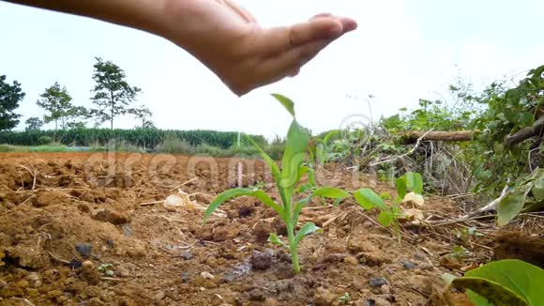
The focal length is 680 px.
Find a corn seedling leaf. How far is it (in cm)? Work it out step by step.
Location: (293, 158)
Endpoints: (285, 203), (298, 124)
Apparent size = sqrt((298 - 285)**2 + (203 - 124)**2) = 80 px
Physical size ~ 7.7 cm
Depth = focal length * physical size / apparent size = 680 * 7.7 / 80 = 65.5 cm
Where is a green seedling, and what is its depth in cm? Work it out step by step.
Location: (286, 186)
Endpoints: (292, 101), (294, 270)
Apparent size = sqrt((294 - 292)**2 + (270 - 101)**2) = 169 px
Physical size ~ 16.2 cm
Depth = focal length * physical size / apparent size = 680 * 16.2 / 169 = 65.2 cm
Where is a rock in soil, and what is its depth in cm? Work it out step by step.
Location: (111, 217)
Endpoints: (93, 214), (129, 220)
Apparent size = sqrt((129 - 93)**2 + (220 - 214)**2) = 36 px
Physical size ~ 4.4 cm
Depth = focal length * physical size / apparent size = 680 * 4.4 / 36 = 83.1 cm
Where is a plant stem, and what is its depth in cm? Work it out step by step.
Location: (293, 249)
Endpoints: (289, 224), (296, 273)
Apparent size = sqrt((296 - 289)**2 + (273 - 224)**2) = 49 px
Physical size ~ 4.6 cm
Depth = focal length * physical size / apparent size = 680 * 4.6 / 49 = 63.8 cm
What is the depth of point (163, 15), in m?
0.490
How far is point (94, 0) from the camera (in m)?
0.473
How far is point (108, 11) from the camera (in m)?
0.480
